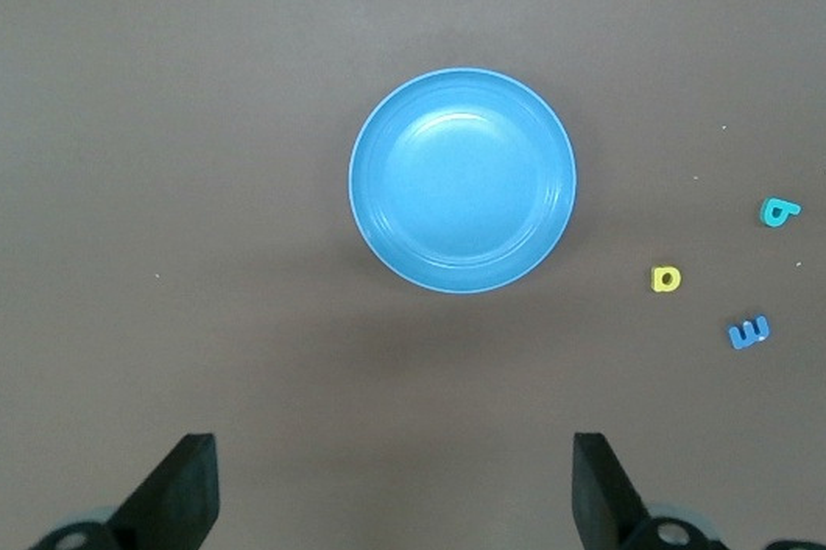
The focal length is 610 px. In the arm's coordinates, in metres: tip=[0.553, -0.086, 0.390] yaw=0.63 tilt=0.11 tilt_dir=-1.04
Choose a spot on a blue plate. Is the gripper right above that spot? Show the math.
Blue plate: at (463, 165)
Where the gripper would land: (427, 201)
Offset right in the image ~ 0.032 m
Offset up in the image ~ 0.031 m
Image right, in the arm's axes = (cos(yaw), sin(yaw)) = (cos(0.63), sin(0.63)) = (0.808, 0.589)
Image up, in the arm's axes = (-sin(yaw), cos(yaw)) = (-0.589, 0.808)
Move = offset right * image right + offset up * image up = 0.032 * (0.808, 0.589) + 0.031 * (-0.589, 0.808) = (0.008, 0.044) m
Target = tip + move = (0.553, -0.086) + (0.008, 0.044) = (0.561, -0.042) m
Length of the move = sqrt(0.008**2 + 0.044**2) = 0.045 m
Lined up (within 0.02 m)? 0.045 >= 0.02, so no
